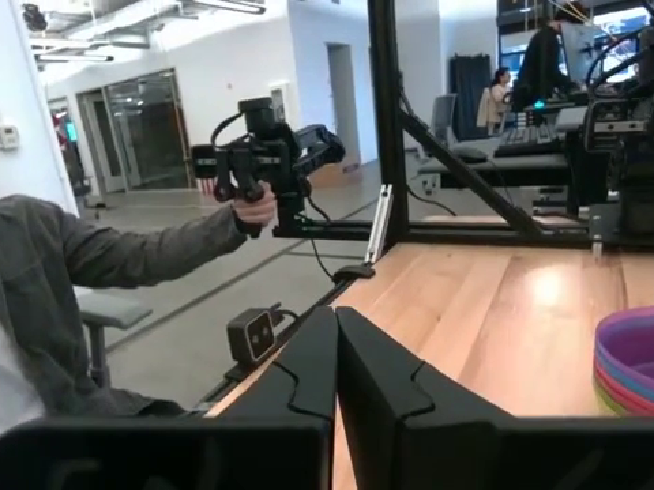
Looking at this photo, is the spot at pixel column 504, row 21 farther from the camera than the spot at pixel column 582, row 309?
yes
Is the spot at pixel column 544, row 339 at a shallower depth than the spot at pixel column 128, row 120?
yes
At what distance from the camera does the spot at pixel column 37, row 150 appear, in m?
2.33 m
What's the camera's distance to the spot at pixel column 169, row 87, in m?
5.29 m
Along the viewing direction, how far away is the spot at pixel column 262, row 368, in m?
0.46 m
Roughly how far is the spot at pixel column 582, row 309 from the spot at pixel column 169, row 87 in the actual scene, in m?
5.63 m
